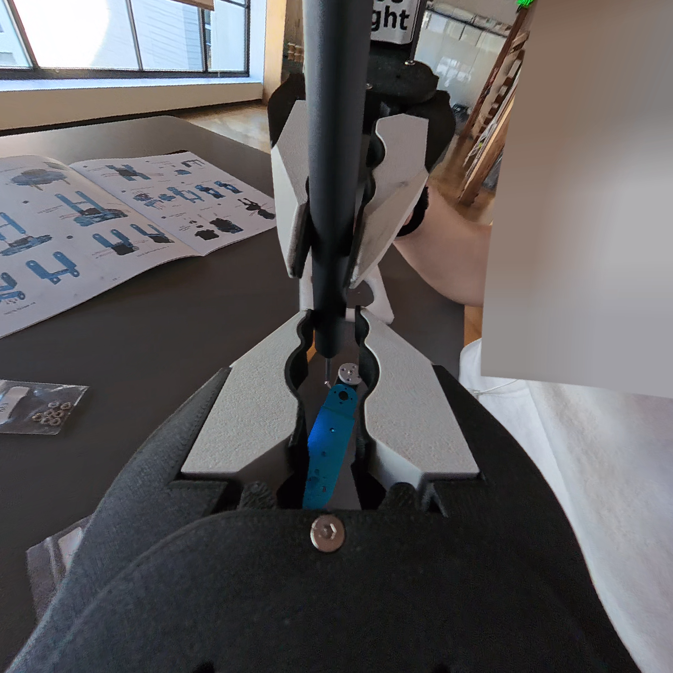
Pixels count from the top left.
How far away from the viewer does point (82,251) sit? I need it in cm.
30.5 centimeters
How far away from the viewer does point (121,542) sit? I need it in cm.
5.3 centimeters
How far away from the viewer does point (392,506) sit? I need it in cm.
5.7 centimeters
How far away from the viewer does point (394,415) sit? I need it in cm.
7.7 centimeters
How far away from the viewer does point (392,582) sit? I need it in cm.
4.4 centimeters
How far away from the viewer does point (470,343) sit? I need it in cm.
37.6 centimeters
